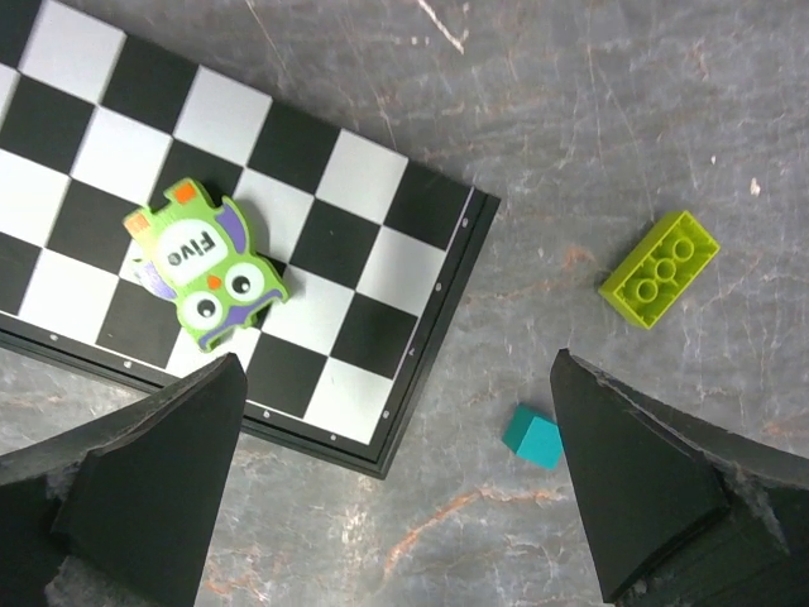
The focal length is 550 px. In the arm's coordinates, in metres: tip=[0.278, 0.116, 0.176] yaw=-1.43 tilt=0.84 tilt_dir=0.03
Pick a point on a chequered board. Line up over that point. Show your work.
Chequered board: pixel (42, 119)
Going straight down, the gripper lands at: (369, 325)
Offset right in the image ≈ -0.149 m
Offset up in the image ≈ 0.096 m
Image right, in the arm's axes = (cos(yaw), sin(yaw)) = (cos(-1.43), sin(-1.43)) = (0.140, -0.990)
Image up, in the arm's axes = (-sin(yaw), cos(yaw)) = (0.990, 0.140)
Move = offset right × image right + offset up × image up = -0.149 × (0.140, -0.990) + 0.096 × (0.990, 0.140) = (0.074, 0.161) m
New position = tip + move = (0.278, 0.116) + (0.074, 0.161) = (0.352, 0.277) m
Distance to move = √(0.074² + 0.161²) = 0.177 m
Already lined up (within 0.02 m)? 0.177 ≥ 0.02, so no
